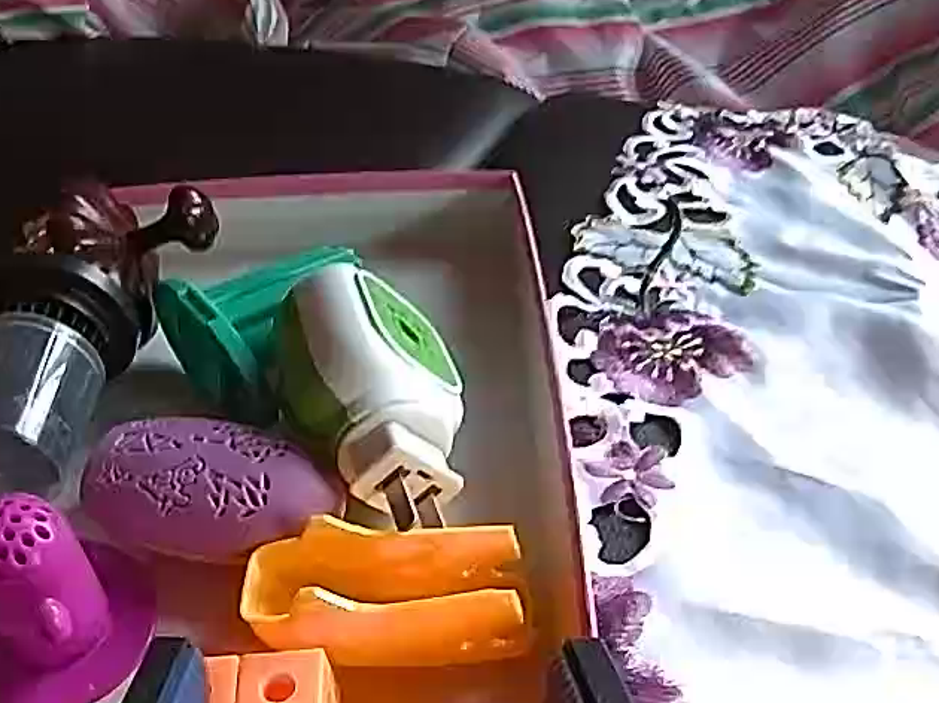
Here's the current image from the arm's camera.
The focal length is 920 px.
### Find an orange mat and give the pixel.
This photo doesn't show any orange mat.

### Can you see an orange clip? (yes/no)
yes

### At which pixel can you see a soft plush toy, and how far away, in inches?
I can't see the soft plush toy here.

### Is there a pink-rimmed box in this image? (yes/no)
yes

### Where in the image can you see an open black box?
I don't see an open black box.

